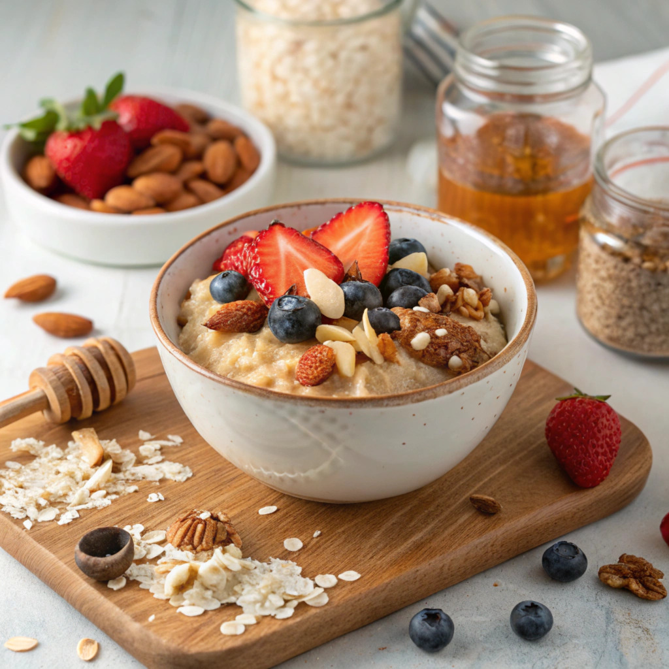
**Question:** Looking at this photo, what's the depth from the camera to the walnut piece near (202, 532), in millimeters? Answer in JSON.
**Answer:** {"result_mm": 461}

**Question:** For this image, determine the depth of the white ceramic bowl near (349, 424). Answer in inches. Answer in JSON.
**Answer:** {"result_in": 17.0}

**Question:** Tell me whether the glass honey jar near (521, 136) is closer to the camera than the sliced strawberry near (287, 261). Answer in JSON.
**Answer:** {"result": false}

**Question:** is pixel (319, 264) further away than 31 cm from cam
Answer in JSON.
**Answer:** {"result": true}

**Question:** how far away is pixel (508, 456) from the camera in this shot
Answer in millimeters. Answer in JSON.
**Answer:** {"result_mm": 506}

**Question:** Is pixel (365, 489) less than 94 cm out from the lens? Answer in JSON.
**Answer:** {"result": true}

